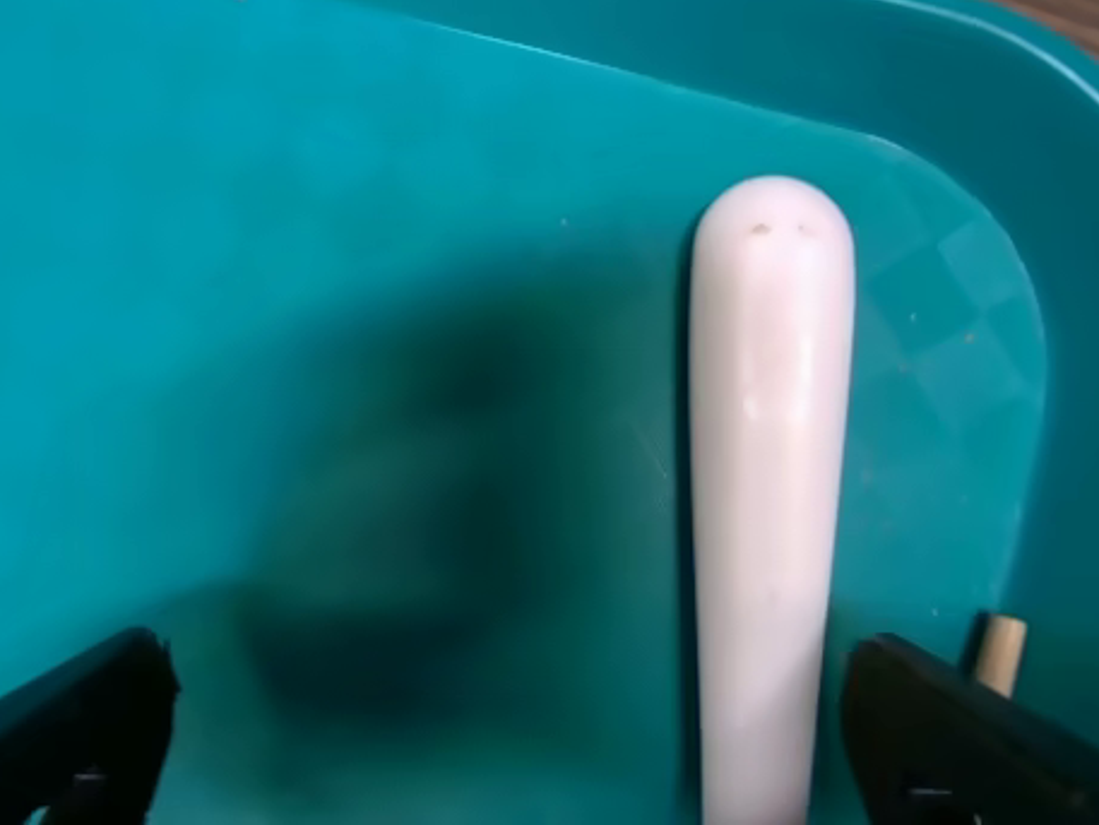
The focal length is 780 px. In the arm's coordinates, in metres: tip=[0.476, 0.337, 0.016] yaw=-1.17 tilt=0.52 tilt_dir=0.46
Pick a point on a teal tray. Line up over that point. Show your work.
Teal tray: pixel (215, 227)
Where the gripper would land: (507, 648)
Error right in the image ≈ -0.043 m
Error up in the image ≈ 0.060 m
Image right, in the arm's axes = (cos(yaw), sin(yaw)) = (cos(-1.17), sin(-1.17)) = (0.390, -0.921)
Image up, in the arm's axes = (-sin(yaw), cos(yaw)) = (0.921, 0.390)
Move = error right · image right + error up · image up = -0.043 · (0.390, -0.921) + 0.060 · (0.921, 0.390) = (0.038, 0.063) m
Target = tip + move = (0.476, 0.337) + (0.038, 0.063) = (0.514, 0.400) m
Length of the move = √(0.038² + 0.063²) = 0.074 m
Already lined up (within 0.02 m)? 0.074 ≥ 0.02, so no
